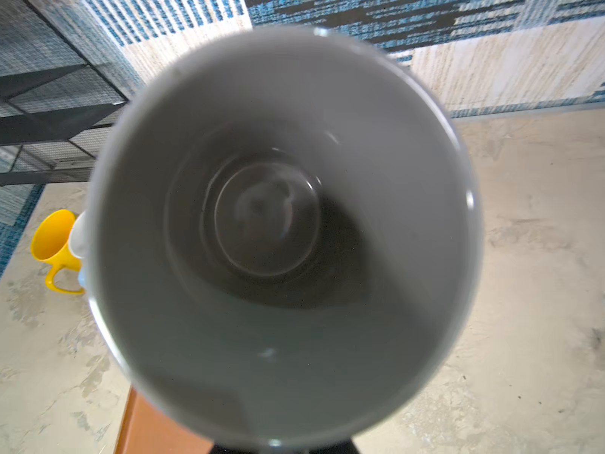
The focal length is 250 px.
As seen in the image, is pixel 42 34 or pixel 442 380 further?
pixel 42 34

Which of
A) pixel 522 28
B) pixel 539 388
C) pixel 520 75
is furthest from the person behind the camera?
pixel 520 75

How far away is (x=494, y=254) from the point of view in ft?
1.123

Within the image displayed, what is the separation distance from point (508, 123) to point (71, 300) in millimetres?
775

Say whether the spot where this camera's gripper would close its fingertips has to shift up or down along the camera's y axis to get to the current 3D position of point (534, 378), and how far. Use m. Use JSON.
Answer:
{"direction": "down", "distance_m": 0.100}

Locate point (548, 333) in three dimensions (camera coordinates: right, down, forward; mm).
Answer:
(268, 109, 304)

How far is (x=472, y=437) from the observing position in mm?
282

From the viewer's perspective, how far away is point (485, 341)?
0.310 metres

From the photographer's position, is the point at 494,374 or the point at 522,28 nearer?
the point at 494,374

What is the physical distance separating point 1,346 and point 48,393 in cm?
15.9

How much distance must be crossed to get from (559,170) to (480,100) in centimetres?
14.2

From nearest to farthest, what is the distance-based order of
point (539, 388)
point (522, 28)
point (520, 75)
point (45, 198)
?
point (539, 388), point (522, 28), point (520, 75), point (45, 198)

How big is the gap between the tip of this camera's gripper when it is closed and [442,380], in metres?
0.289

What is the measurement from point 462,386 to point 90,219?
1.221 feet

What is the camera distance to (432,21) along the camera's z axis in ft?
1.075

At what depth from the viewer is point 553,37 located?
1.117 feet

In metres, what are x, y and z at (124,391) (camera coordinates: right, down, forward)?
(-0.263, 0.226, 0.359)

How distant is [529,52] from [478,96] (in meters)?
0.069

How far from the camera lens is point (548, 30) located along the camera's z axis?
0.333 m

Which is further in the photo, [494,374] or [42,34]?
[42,34]

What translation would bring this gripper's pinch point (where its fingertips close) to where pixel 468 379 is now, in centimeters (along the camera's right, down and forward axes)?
(19.1, 10.9, 20.5)

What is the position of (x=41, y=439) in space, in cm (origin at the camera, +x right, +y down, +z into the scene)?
(-39.1, 29.7, 35.4)

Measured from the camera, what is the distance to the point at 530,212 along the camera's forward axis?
35.4 cm

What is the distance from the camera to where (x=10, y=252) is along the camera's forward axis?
1.800ft

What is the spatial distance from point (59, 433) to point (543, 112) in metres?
0.843

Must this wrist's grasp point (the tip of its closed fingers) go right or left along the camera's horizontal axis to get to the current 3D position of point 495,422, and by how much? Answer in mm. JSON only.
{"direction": "right", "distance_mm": 207}

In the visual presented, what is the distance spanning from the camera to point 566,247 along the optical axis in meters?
0.332
